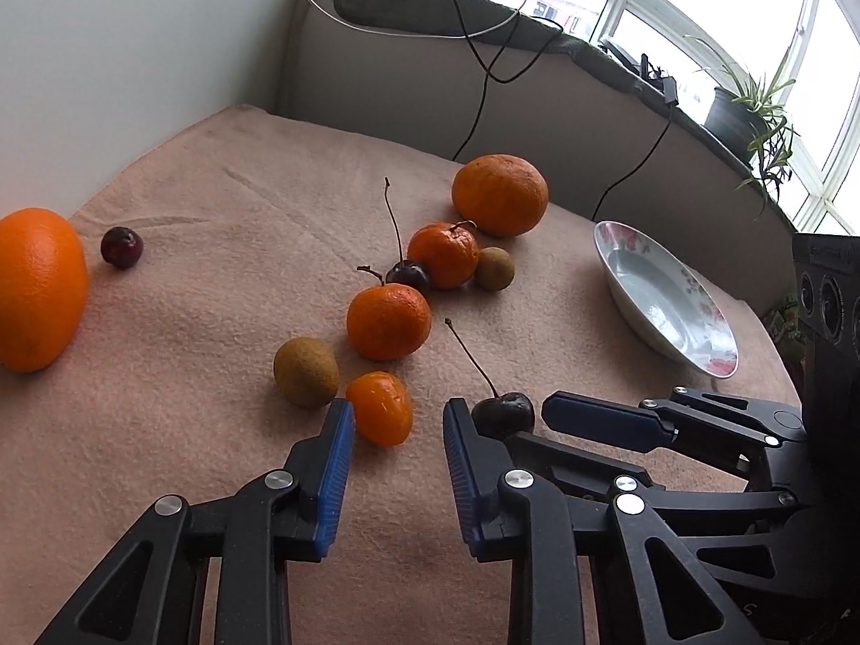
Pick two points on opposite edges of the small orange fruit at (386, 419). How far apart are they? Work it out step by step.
True size ~ 2.9 cm
Opposite edges: (368, 373), (396, 445)
Apparent size = sqrt((396 - 368)**2 + (445 - 373)**2) = 77 px
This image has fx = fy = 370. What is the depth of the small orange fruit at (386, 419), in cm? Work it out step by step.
Depth = focal length * true size / apparent size = 370 * 2.9 / 77 = 13.9 cm
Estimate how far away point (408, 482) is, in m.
0.13
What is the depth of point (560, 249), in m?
0.29
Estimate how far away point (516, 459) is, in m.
0.12
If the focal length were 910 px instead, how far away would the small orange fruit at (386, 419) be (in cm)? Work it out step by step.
Depth = focal length * true size / apparent size = 910 * 2.9 / 77 = 34.3 cm
